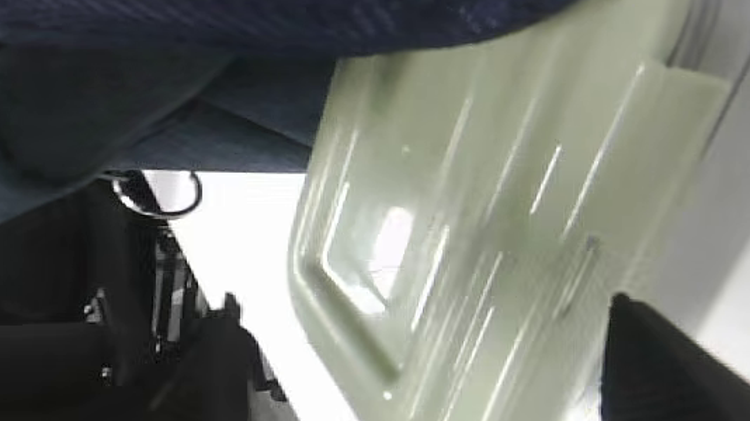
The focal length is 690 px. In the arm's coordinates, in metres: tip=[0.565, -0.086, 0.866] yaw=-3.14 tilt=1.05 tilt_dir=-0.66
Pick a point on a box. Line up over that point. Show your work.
Box: at (513, 199)
Going straight down, the gripper lands at: (553, 339)
Gap right in the picture ≈ -0.003 m
Gap up in the picture ≈ 0.029 m
Picture right, in the arm's axes = (cos(yaw), sin(yaw)) = (cos(-3.14), sin(-3.14)) = (-1.000, -0.002)
Picture up, in the arm's axes = (-sin(yaw), cos(yaw)) = (0.002, -1.000)
Move = gap right × picture right + gap up × picture up = -0.003 × (-1.000, -0.002) + 0.029 × (0.002, -1.000) = (0.003, -0.029) m
Goal = tip + move = (0.565, -0.086) + (0.003, -0.029) = (0.568, -0.115) m
Distance to move = √(0.003² + (-0.029)²) = 0.029 m
Lined up to begin with (within 0.02 m)? 0.029 ≥ 0.02, so no
